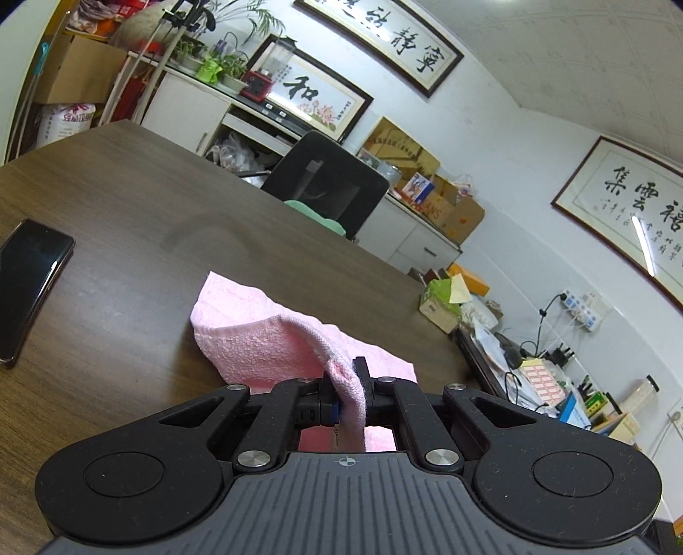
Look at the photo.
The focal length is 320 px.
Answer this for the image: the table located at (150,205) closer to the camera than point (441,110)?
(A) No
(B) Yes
B
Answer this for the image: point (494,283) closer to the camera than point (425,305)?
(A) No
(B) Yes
A
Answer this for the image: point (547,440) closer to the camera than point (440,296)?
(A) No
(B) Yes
B
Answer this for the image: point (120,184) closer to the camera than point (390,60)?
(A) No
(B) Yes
B
